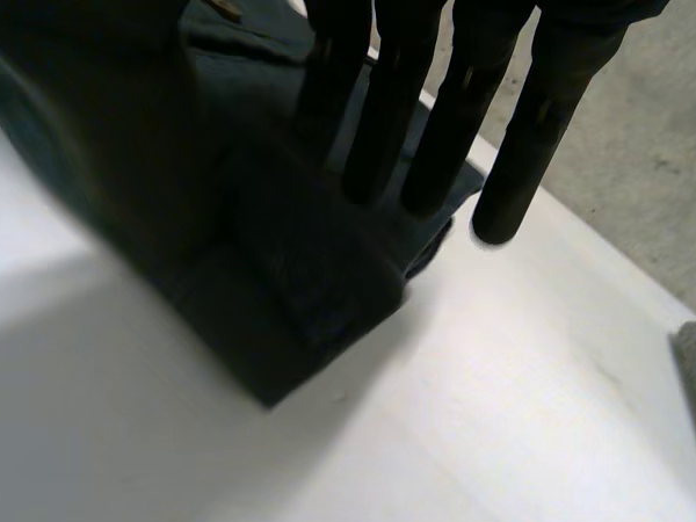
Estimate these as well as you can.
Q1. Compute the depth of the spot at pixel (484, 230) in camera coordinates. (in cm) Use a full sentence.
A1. The spot at pixel (484, 230) has a depth from the camera of 12.7 centimeters.

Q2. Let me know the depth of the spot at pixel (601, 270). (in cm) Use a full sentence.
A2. The spot at pixel (601, 270) lies at roughly 44.9 centimeters from the camera.

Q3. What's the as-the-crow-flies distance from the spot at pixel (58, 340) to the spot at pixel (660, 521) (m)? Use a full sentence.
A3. Measured point to point, the spot at pixel (58, 340) and the spot at pixel (660, 521) are 0.232 meters apart.

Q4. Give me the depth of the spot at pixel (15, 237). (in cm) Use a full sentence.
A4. Relative to the camera, the spot at pixel (15, 237) sits at a depth of 11.2 centimeters.

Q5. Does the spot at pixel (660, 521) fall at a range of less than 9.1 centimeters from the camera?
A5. No

